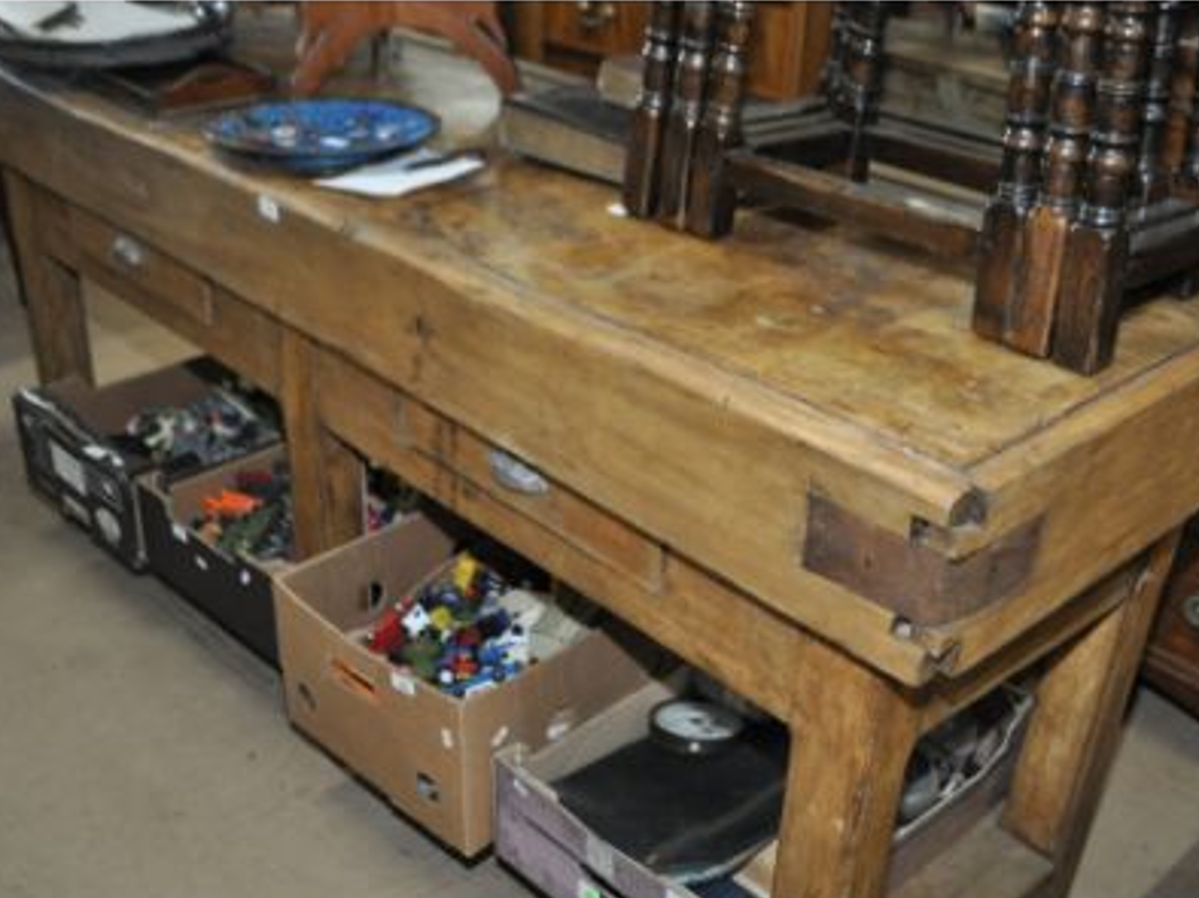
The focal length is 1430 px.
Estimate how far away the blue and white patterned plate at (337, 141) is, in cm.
174.1
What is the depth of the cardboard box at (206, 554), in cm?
198.8
